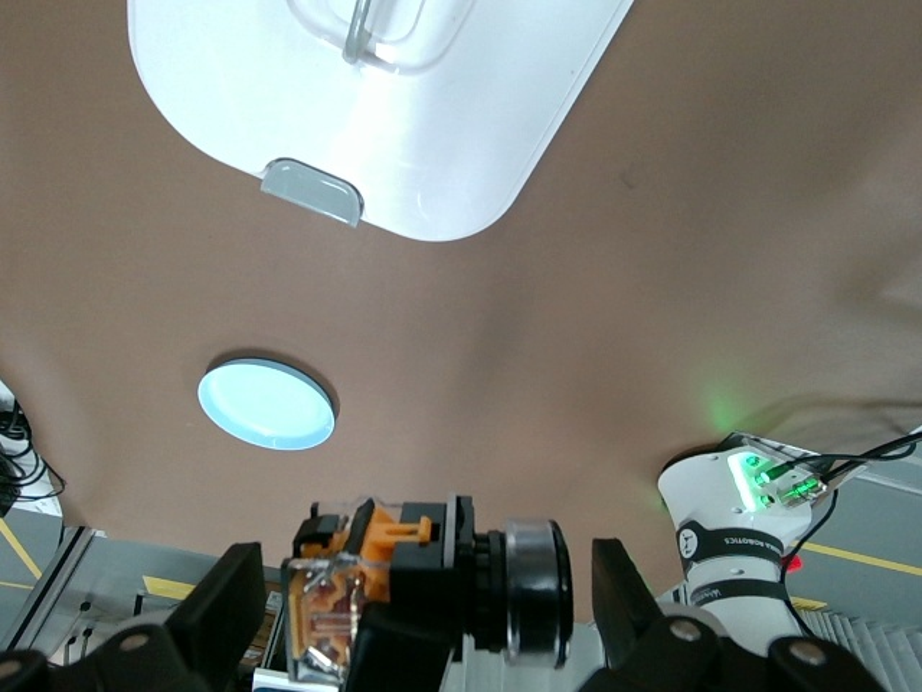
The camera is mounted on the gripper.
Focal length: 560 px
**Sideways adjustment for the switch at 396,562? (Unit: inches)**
0.6 inches left.

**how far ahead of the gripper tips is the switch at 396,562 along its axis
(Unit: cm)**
Approx. 4.9 centimeters.

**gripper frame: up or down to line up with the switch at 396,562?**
Down.

